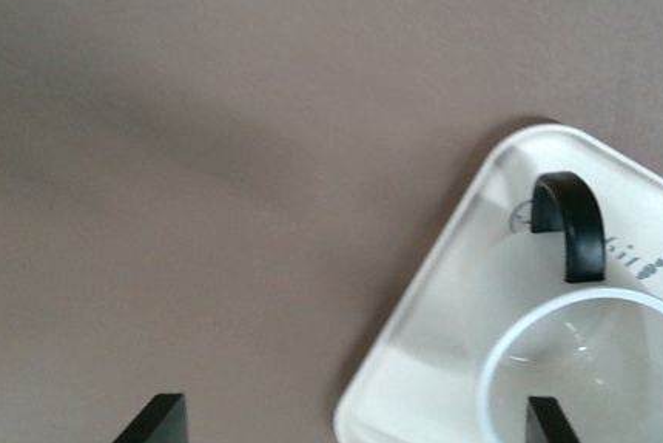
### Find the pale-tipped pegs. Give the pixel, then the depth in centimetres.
The camera can't see the pale-tipped pegs from here.

